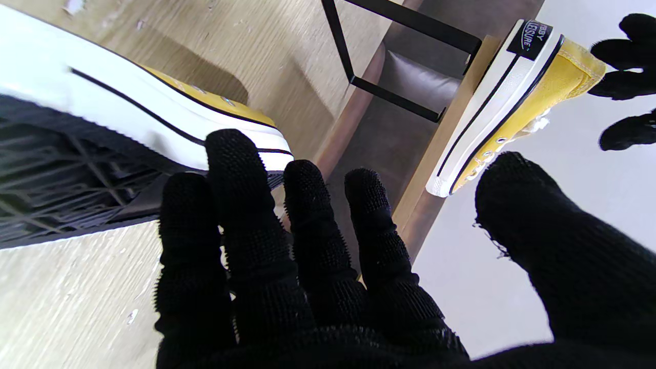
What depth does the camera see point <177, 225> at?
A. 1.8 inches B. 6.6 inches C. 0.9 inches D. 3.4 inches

D

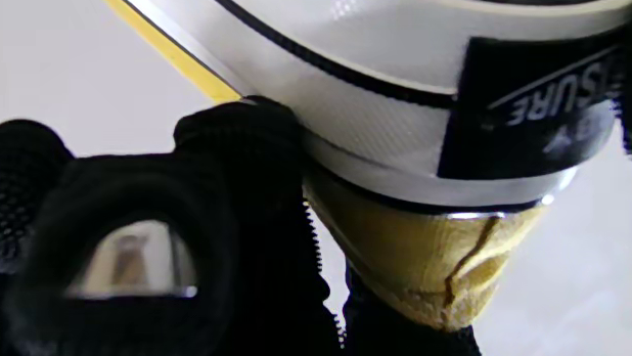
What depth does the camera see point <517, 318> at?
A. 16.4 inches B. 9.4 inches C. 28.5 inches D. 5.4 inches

C

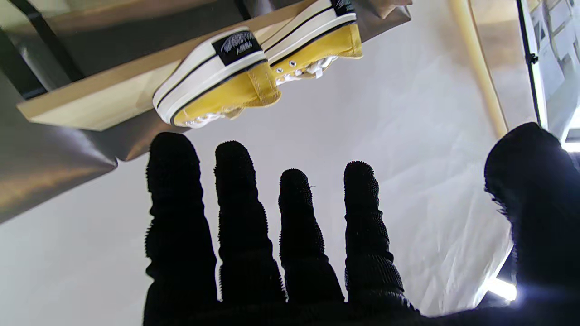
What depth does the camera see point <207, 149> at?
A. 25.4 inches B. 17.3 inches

B

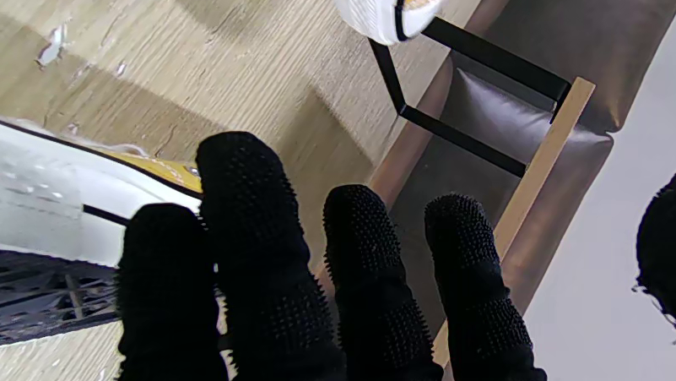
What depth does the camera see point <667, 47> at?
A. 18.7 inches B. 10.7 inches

A

